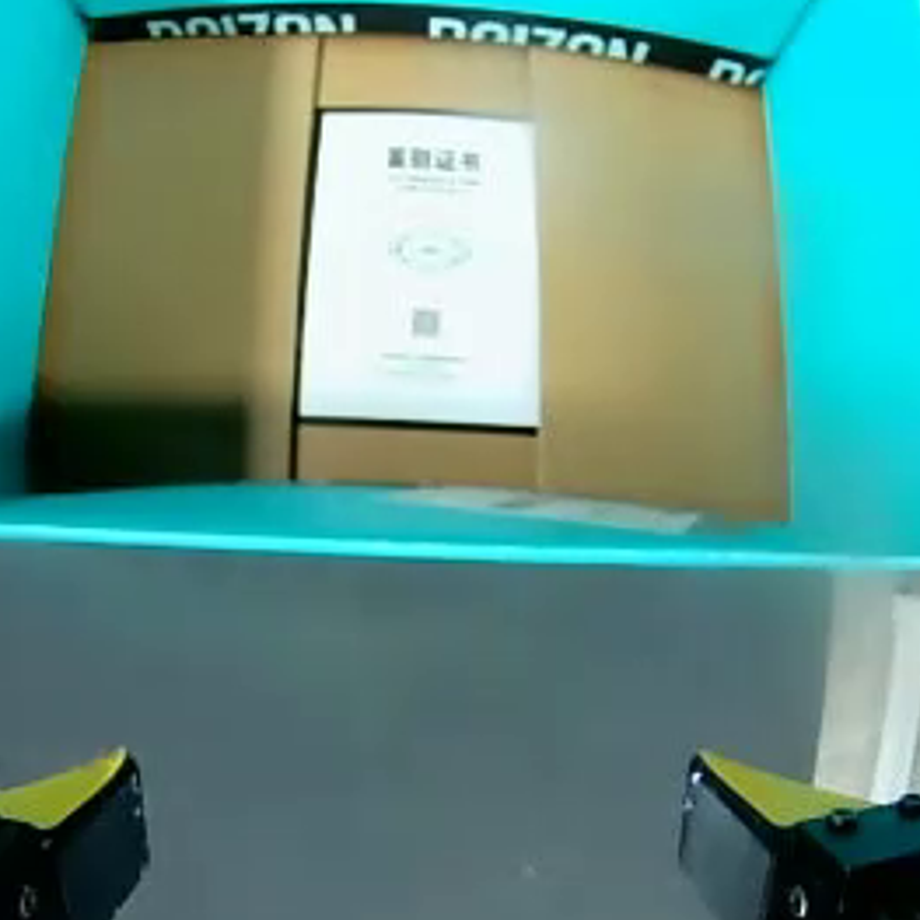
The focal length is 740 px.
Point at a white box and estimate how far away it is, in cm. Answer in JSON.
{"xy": [421, 320], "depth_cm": 34.6}
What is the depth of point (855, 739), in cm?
110.9
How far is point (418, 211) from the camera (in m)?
0.34
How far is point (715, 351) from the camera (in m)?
0.34
